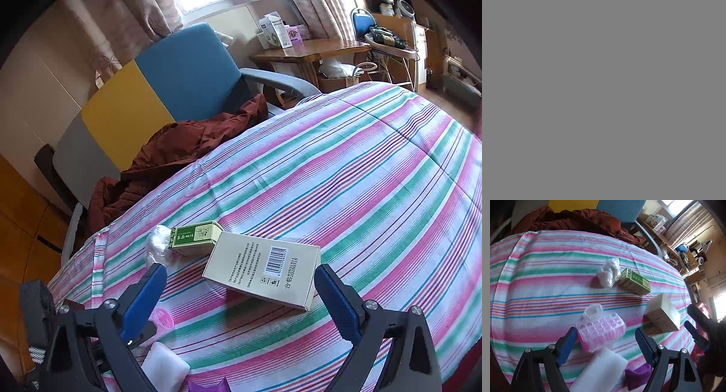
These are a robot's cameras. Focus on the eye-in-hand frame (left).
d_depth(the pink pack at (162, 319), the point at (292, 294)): 79 millimeters.
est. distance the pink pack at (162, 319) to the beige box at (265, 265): 172 millimeters.
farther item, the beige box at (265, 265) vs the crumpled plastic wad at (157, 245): The crumpled plastic wad.
